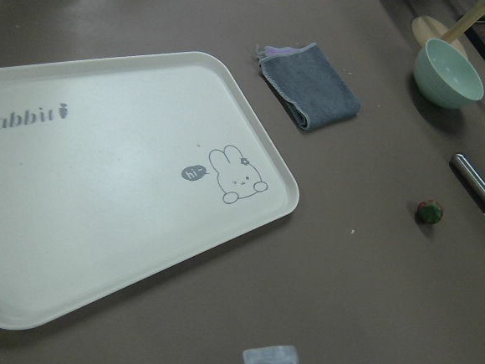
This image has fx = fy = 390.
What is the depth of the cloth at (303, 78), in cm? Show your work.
True size ≈ 12.7 cm
Edge pixels: (282, 48), (335, 122)
Size in the image = √((335 − 282)² + (122 − 48)²) = 91 px
Distance from the camera = focal length × true size / size in the image = 390 × 12.7 / 91 = 54.4 cm
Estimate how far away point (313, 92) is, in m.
0.527
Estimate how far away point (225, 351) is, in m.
0.324
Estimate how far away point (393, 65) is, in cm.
68.4
